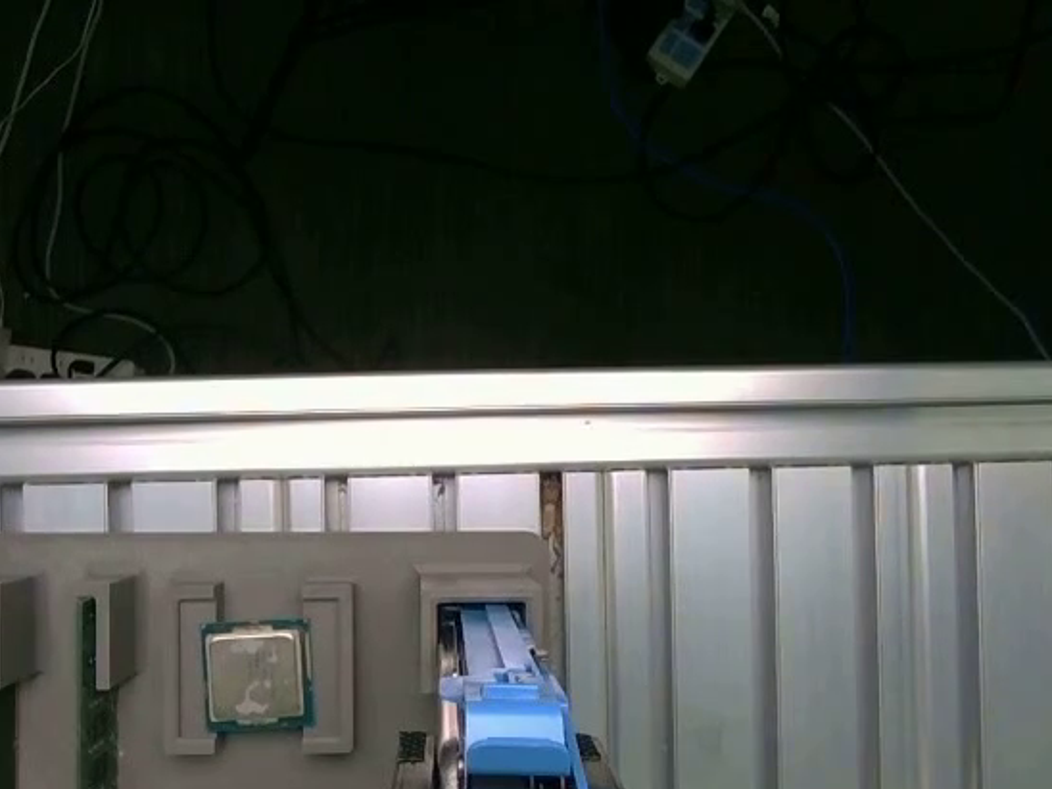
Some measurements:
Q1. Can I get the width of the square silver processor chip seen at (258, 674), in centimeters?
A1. approx. 3.6cm

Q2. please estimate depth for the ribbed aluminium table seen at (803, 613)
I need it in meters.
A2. approx. 0.287m

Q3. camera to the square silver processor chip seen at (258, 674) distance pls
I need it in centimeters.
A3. approx. 25.9cm

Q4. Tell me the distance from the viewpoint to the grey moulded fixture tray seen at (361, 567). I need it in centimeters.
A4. approx. 27.3cm

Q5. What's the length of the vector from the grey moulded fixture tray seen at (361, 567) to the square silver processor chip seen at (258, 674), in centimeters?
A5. approx. 5.1cm

